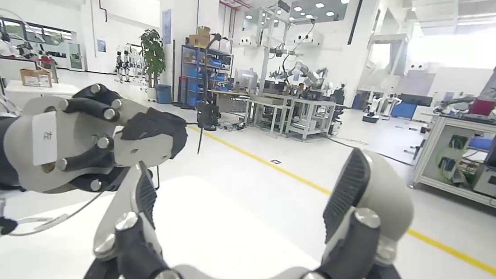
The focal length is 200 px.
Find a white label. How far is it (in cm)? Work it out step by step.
Pixel: (43, 136)
Edge pixels: (43, 112), (45, 164)
Apparent span = √((45 − 43)² + (164 − 112)²) = 52 px
Actual span ≈ 3.8 cm
Distance from the camera = focal length × actual span / apparent span = 200 × 3.8 / 52 = 14.6 cm
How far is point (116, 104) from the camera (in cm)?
14.6
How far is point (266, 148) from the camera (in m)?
3.334
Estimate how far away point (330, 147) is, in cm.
385.5
